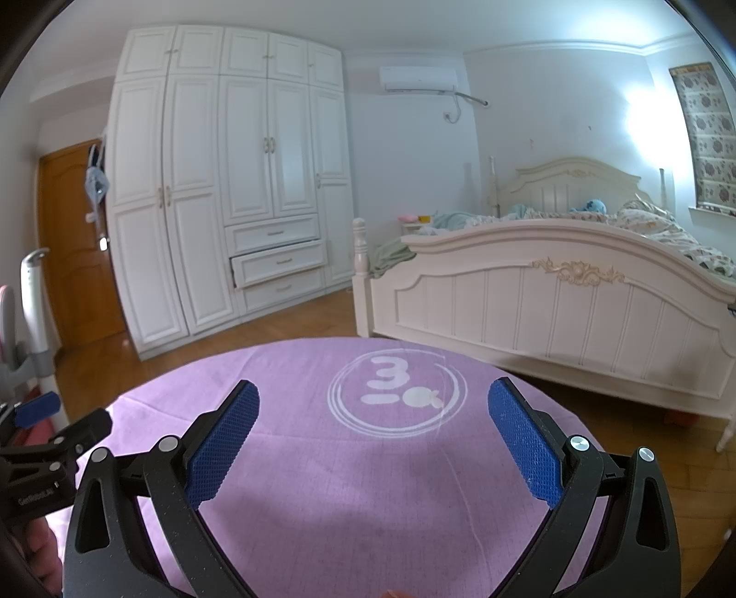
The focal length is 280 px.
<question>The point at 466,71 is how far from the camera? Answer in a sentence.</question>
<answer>The point at 466,71 sits about 2.3 m away.</answer>
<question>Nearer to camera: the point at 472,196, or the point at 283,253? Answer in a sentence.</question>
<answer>The point at 283,253 sits closer.</answer>
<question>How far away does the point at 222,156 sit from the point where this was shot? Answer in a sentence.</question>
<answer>The point at 222,156 sits about 1.7 m away.</answer>
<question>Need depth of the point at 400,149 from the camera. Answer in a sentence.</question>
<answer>The camera is 2.6 m from the point at 400,149.</answer>
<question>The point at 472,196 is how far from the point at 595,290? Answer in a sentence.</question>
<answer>It comes to 2.5 m.</answer>
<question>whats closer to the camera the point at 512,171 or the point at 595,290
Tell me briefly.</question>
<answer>The point at 595,290, by the look of it.</answer>
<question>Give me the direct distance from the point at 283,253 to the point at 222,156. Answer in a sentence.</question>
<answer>I get 1.0 m.</answer>
